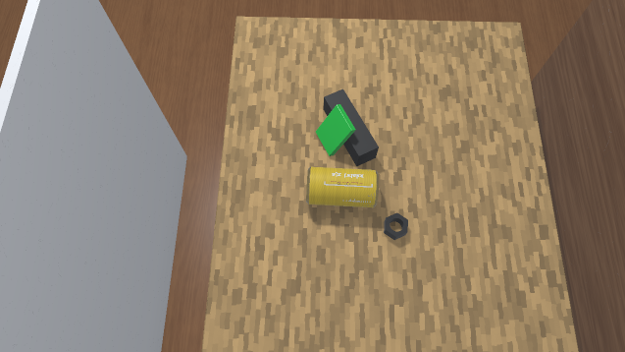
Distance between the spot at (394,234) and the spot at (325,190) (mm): 143 millimeters
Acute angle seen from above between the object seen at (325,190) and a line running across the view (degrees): 3 deg
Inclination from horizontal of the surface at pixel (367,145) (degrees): 1 deg
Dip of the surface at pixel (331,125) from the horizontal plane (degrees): 57 deg
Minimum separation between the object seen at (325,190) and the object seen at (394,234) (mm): 27 millimeters
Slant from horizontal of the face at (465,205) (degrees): 0 deg
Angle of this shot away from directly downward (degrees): 24 deg
